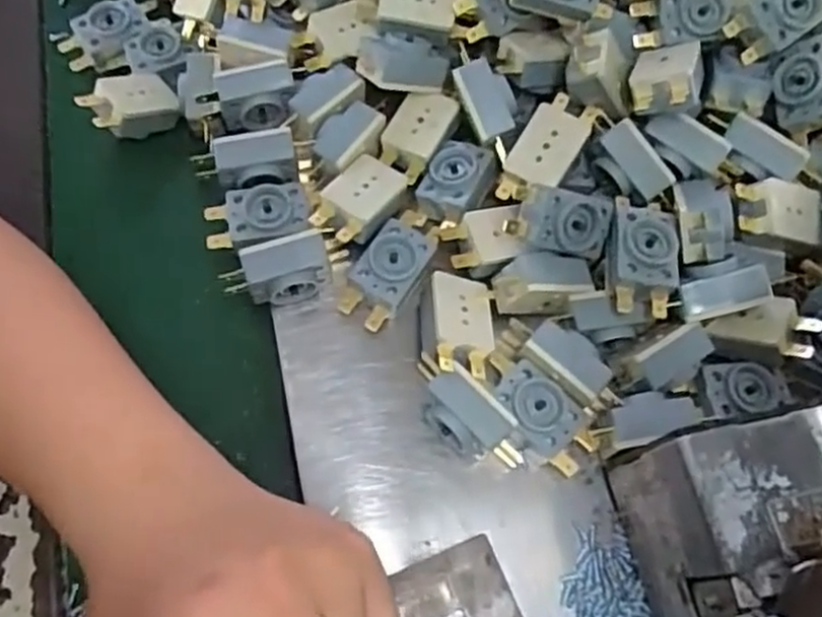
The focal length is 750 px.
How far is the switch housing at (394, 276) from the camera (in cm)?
34.1
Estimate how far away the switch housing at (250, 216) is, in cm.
34.7
